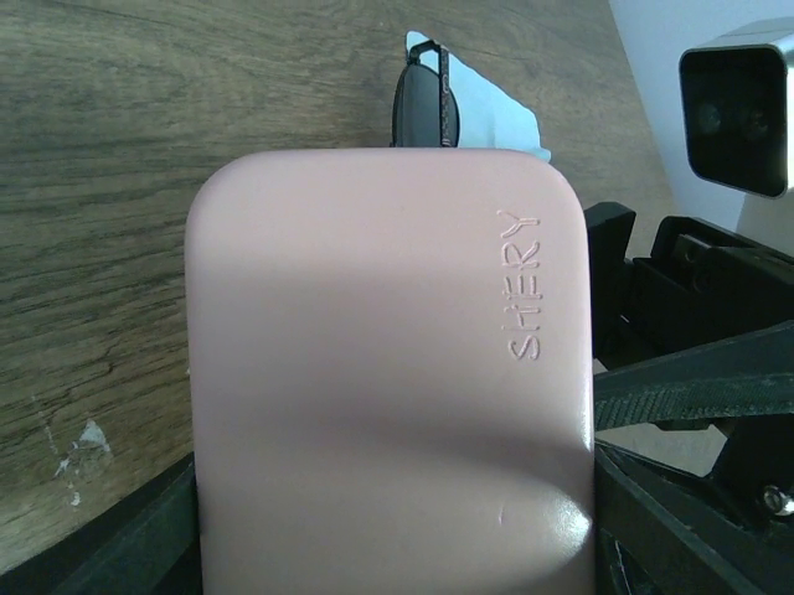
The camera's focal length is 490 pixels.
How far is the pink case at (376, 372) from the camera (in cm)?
7.9
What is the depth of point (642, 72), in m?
0.586
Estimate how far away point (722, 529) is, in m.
0.062
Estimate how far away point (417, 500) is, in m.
0.076
